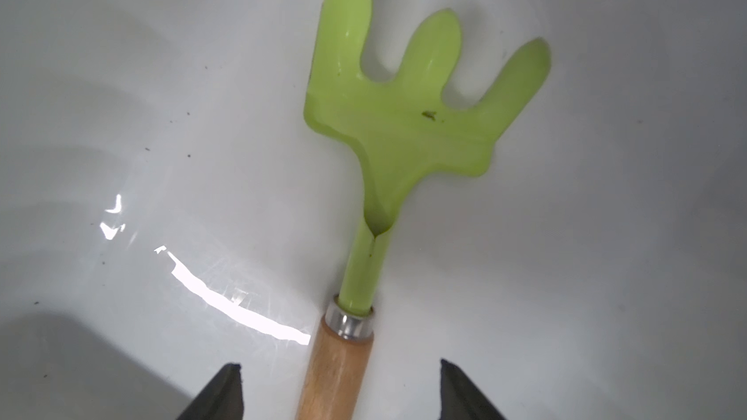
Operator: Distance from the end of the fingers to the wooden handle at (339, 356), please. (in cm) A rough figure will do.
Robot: Around 2 cm to the wooden handle at (339, 356).
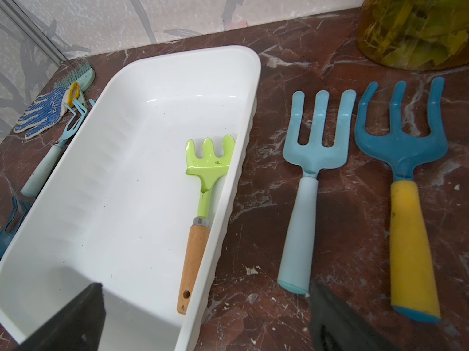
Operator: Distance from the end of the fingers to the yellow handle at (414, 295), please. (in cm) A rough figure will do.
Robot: Around 16 cm to the yellow handle at (414, 295).
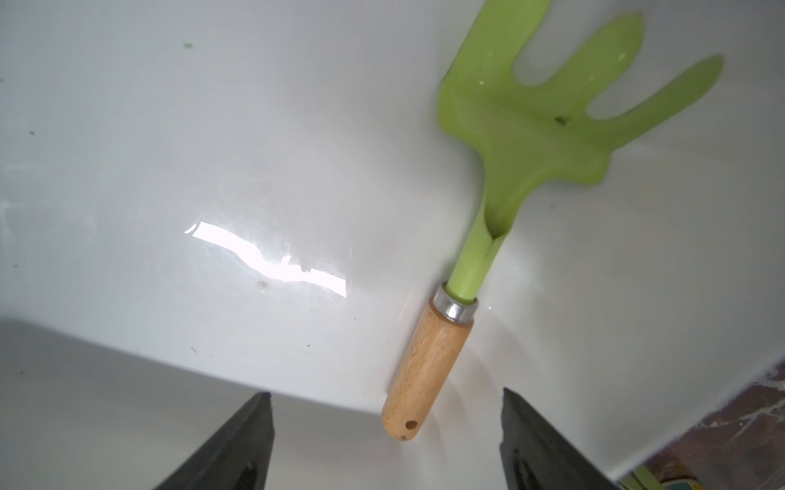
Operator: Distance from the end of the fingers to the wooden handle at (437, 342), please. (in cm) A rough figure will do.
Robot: Around 4 cm to the wooden handle at (437, 342).
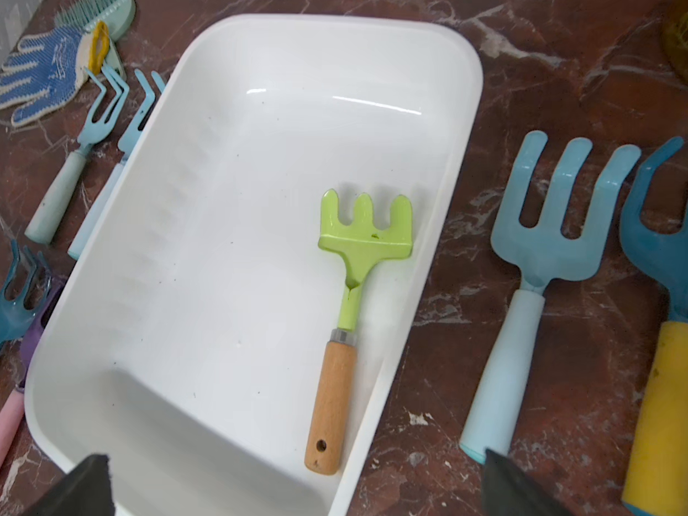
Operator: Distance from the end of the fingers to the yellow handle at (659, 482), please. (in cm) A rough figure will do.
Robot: Around 22 cm to the yellow handle at (659, 482).
